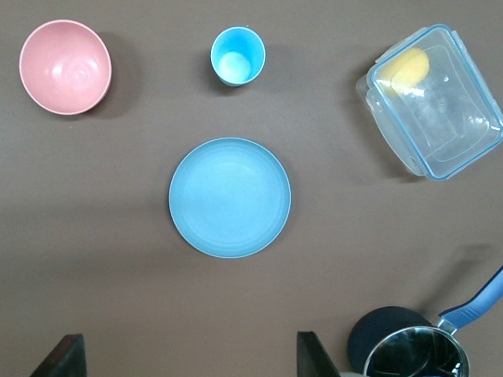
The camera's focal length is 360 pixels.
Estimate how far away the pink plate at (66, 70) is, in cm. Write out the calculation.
Actual span ≈ 13.8 cm
Edges: (65, 19), (65, 114)
Span in pixels = 114 - 19 = 95 px
Distance from the camera = focal length × actual span / span in pixels = 360 × 13.8 / 95 = 52.3 cm
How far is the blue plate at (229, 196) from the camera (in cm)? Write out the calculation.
Actual span ≈ 19.9 cm
Edges: (169, 197), (290, 197)
Span in pixels = 290 - 169 = 121 px
Distance from the camera = focal length × actual span / span in pixels = 360 × 19.9 / 121 = 59.2 cm
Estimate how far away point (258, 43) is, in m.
0.51
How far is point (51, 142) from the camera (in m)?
0.59
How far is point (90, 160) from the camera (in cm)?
59.4
